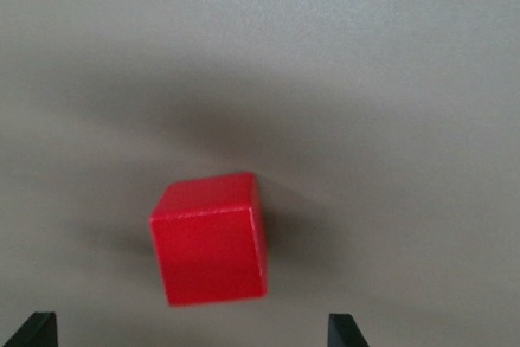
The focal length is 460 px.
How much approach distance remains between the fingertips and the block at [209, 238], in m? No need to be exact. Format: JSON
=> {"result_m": 0.05}
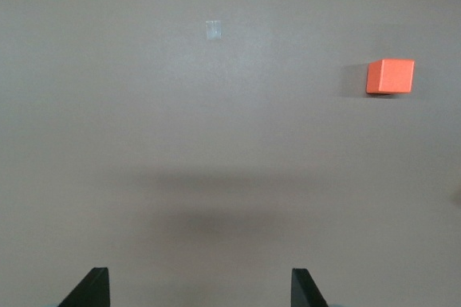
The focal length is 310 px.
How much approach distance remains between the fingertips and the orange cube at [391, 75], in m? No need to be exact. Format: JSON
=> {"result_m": 0.32}
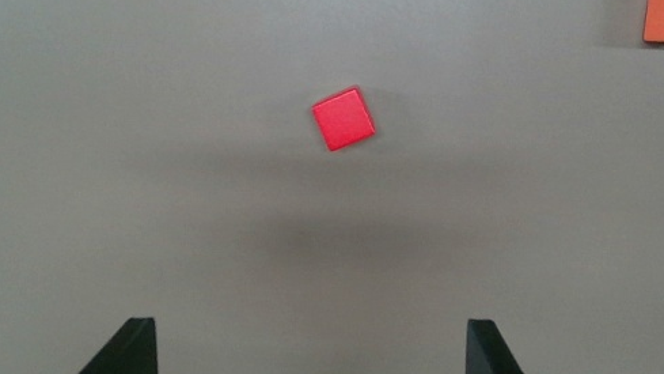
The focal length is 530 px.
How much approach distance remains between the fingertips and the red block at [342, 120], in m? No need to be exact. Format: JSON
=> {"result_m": 0.36}
